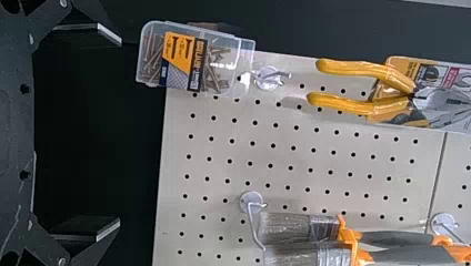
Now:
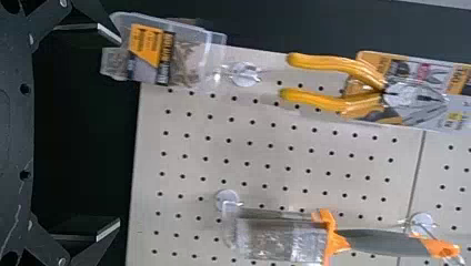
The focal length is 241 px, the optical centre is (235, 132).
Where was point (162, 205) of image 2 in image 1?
[187, 207]
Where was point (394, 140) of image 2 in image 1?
[416, 141]
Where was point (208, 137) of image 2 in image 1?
[232, 140]
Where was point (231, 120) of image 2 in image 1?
[255, 123]
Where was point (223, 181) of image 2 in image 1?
[247, 183]
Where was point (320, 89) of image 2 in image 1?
[342, 91]
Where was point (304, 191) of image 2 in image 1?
[327, 192]
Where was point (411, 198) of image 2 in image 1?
[432, 199]
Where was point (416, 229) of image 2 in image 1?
[437, 229]
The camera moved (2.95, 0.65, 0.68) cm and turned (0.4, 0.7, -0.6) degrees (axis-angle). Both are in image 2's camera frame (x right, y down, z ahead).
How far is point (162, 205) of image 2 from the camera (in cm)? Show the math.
Match in image 1: (187, 207)
Lens distortion: small
Corrected for the turn = (187, 207) rotated by (-0.4, -0.7, 0.6) degrees = (183, 209)
Parallax in x = 183 − 162 = 21 px
Pixels from centre = 183 − 235 = -52 px
Depth = (focal length × move right − pixels from centre × move ahead) / parallax = (241 × 2.95 − (-52) × 0.68) / 21 = (710.95 − (-35.36)) / 21 = 746.31 / 21 = 35.5 cm
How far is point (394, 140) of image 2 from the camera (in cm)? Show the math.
Match in image 1: (416, 141)
Lens distortion: small
Corrected for the turn = (416, 141) rotated by (-0.4, -0.7, 0.6) degrees = (411, 144)
Parallax in x = 411 − 394 = 17 px
Pixels from centre = 411 − 235 = 176 px
Depth = (focal length × move right − pixels from centre × move ahead) / parallax = (241 × 2.95 − 176 × 0.68) / 17 = (710.95 − 119.68) / 17 = 591.27 / 17 = 34.8 cm
